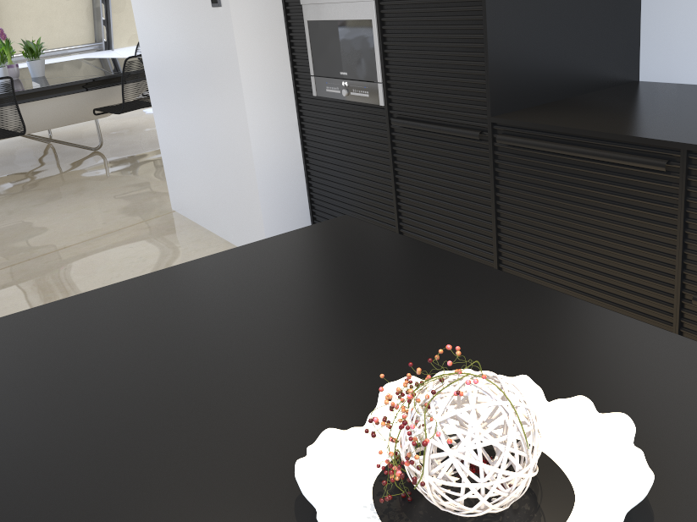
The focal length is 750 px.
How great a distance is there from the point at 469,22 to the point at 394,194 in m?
0.89

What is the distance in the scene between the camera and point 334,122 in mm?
3504

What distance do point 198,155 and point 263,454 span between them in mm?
3678

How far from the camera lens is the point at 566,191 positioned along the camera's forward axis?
7.92ft

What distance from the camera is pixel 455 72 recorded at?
270 centimetres

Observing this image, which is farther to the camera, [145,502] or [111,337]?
[111,337]

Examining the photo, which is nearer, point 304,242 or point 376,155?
point 304,242

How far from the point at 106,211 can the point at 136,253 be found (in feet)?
3.58

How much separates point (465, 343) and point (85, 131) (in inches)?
328

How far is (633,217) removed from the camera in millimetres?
2218

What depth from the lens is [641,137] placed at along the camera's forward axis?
2105 millimetres

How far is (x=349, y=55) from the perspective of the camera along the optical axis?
10.6ft

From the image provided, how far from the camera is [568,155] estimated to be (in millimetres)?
2361

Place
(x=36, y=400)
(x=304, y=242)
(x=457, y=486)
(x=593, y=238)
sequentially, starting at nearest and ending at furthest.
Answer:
(x=457, y=486), (x=36, y=400), (x=304, y=242), (x=593, y=238)

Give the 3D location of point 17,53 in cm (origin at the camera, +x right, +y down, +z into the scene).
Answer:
(-420, -263, 961)

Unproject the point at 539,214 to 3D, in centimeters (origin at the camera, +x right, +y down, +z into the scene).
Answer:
(65, -16, 254)

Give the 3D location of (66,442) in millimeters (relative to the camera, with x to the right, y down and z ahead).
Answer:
(-351, 226, 953)

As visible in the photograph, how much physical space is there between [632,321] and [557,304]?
118 millimetres

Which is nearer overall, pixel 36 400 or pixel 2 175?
pixel 36 400

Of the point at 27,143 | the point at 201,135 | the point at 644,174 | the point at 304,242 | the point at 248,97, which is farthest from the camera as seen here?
the point at 27,143

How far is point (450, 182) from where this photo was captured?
9.53 feet

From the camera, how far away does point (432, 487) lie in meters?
0.71

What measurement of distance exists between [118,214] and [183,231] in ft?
2.53
